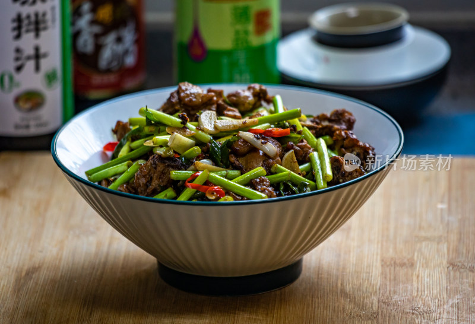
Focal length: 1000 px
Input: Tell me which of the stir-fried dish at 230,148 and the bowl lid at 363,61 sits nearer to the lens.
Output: The stir-fried dish
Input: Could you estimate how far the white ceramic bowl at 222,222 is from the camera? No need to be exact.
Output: 55 centimeters
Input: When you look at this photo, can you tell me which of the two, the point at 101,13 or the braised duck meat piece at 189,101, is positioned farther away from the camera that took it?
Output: The point at 101,13
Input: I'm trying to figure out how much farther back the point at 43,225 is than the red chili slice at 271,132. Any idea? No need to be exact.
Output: 10 centimeters
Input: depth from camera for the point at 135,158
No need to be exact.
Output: 61 centimeters
